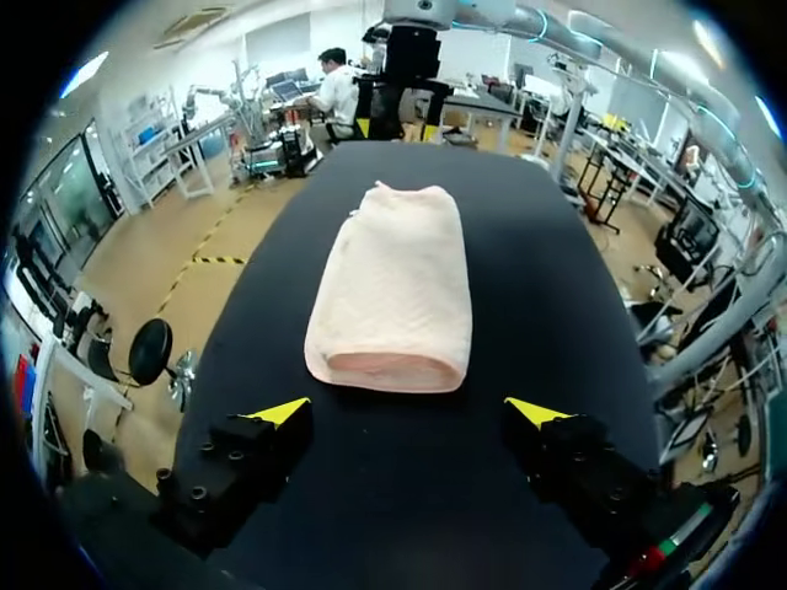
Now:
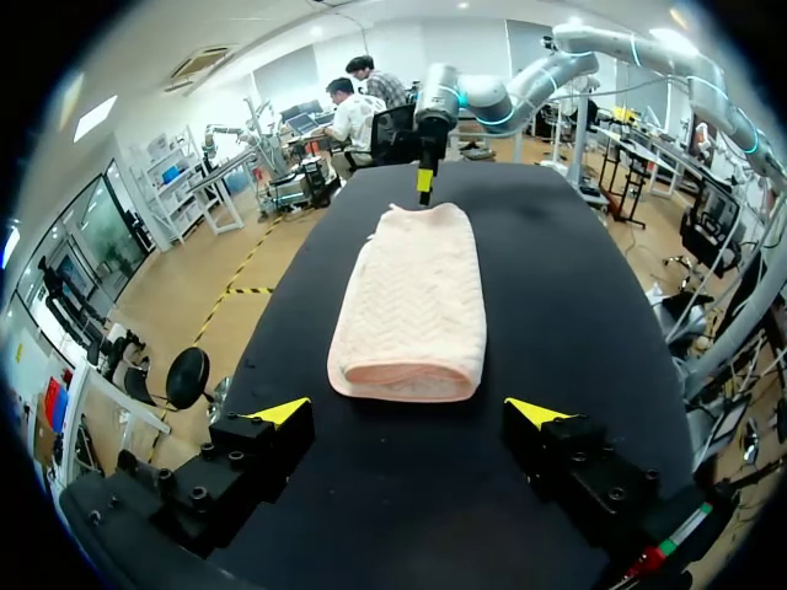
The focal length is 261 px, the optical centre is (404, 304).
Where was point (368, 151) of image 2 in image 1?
[350, 125]
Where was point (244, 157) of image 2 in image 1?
[222, 121]
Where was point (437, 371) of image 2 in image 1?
[423, 362]
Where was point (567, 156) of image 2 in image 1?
[549, 153]
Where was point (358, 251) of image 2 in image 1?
[338, 227]
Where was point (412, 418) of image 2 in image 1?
[395, 408]
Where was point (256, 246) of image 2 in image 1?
[225, 213]
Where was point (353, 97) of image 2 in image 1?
[343, 69]
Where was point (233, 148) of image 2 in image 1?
[212, 110]
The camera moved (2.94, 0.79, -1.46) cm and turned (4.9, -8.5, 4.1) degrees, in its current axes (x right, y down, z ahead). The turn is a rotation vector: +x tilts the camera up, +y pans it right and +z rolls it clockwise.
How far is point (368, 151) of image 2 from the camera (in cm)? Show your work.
Match in image 1: (350, 125)
Lens distortion: too large to triangulate
Depth by eye ~ 169.4 cm
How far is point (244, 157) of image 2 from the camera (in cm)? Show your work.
Match in image 1: (222, 121)
Lens distortion: too large to triangulate
Depth by eye ~ 213.2 cm
